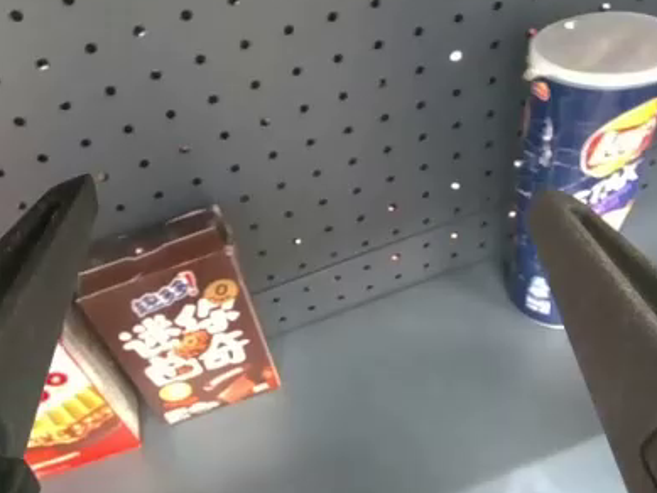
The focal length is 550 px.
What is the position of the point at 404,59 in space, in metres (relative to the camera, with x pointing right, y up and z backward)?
(0.044, 0.110, -0.332)

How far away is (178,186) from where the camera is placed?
0.331 metres

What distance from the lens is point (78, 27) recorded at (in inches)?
9.97

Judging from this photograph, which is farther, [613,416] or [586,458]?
[586,458]

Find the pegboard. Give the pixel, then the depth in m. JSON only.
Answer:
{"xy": [284, 73], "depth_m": 0.309}

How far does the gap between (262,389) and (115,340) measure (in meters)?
0.123

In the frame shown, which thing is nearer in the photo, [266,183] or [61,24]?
[61,24]

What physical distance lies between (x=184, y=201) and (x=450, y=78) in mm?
181

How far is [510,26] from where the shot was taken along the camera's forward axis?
1.129 feet

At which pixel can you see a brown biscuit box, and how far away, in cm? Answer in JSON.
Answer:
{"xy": [178, 335], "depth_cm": 34.2}

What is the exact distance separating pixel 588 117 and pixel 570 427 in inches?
7.71

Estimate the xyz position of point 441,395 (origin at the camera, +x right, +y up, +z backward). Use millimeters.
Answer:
(76, -102, -397)

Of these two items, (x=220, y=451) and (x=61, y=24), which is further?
(x=220, y=451)

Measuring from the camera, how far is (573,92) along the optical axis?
294 millimetres

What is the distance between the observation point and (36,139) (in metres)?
0.279

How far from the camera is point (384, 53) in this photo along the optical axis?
324 millimetres

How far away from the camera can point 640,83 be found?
281 mm

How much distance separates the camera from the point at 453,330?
43.4 cm

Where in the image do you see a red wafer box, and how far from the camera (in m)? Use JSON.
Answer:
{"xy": [73, 411], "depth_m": 0.340}

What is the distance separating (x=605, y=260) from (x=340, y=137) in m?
0.259
